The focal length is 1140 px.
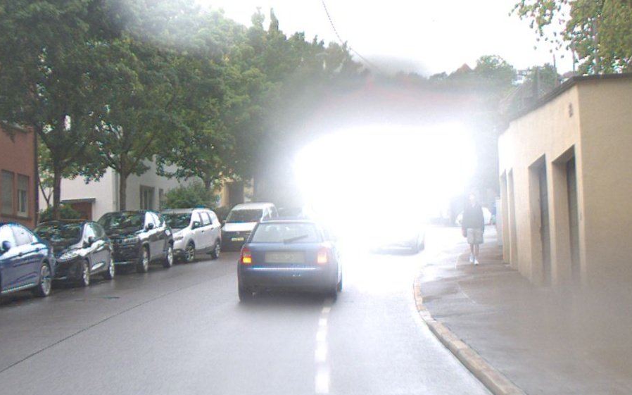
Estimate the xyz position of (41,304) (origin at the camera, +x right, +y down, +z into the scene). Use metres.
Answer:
(-4.92, 1.83, 20.12)

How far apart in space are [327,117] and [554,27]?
124 ft

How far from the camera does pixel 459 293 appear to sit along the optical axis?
20837 mm

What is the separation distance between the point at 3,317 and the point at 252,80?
96.6ft

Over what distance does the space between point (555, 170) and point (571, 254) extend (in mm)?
1391

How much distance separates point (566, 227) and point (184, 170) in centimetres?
3332

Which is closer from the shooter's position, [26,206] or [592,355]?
[592,355]

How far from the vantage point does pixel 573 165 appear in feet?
64.2

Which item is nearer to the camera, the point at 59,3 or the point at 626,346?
the point at 626,346

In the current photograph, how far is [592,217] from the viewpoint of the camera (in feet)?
55.0

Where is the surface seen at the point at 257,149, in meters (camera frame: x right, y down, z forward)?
(-2.69, -2.10, 52.55)

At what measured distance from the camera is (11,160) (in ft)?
124

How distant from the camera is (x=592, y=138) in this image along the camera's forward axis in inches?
663

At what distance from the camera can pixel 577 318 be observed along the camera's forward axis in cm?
1466

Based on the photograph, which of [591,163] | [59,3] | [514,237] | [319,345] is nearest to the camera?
[319,345]

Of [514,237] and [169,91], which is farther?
[169,91]

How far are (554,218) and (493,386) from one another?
9918 mm

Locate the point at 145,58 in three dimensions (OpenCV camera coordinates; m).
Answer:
(-4.73, -3.68, 31.32)

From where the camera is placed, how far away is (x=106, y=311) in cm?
1781

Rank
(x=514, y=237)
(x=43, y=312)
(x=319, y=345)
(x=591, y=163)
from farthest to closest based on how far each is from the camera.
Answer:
1. (x=514, y=237)
2. (x=43, y=312)
3. (x=591, y=163)
4. (x=319, y=345)

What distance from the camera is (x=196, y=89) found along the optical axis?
3808cm

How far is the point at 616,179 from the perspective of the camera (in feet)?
55.0

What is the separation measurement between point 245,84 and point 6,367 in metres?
36.9
